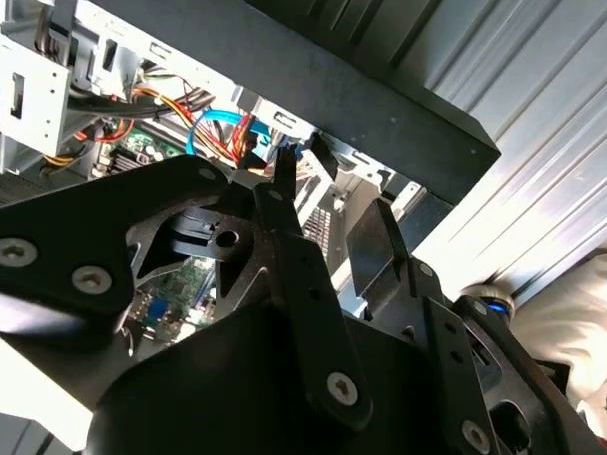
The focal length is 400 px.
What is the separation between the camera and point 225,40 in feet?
0.597

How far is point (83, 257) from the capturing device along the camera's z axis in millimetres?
68

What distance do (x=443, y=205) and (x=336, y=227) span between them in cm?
18.7

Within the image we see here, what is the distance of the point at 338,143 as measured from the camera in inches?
8.29

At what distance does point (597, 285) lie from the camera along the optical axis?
61.4cm

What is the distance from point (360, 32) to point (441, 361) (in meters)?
0.316

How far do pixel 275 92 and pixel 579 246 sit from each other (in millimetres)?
406

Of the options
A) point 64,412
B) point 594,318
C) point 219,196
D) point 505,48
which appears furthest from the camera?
point 594,318

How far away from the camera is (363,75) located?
0.184 meters

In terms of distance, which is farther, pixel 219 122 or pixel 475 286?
pixel 475 286

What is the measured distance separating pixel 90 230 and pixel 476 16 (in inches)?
13.66

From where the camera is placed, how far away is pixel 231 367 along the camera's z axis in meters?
0.067

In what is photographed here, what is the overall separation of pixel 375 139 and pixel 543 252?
0.342 m

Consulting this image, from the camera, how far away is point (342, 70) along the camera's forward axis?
184 mm

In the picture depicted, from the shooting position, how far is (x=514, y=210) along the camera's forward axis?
0.415 m

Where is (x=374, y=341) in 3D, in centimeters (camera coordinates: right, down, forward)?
(1.5, 2.5, 8.6)

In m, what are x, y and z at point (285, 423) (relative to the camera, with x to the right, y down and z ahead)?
(-0.003, 0.031, 0.063)

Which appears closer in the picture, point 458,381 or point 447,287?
point 458,381

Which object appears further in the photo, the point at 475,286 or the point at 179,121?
the point at 475,286

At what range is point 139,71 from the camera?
34.4 centimetres

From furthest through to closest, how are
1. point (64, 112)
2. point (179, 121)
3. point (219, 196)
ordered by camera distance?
point (179, 121), point (64, 112), point (219, 196)

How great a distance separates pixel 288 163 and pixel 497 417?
0.098 meters

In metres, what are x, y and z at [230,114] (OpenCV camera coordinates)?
(-0.049, -0.075, 0.261)
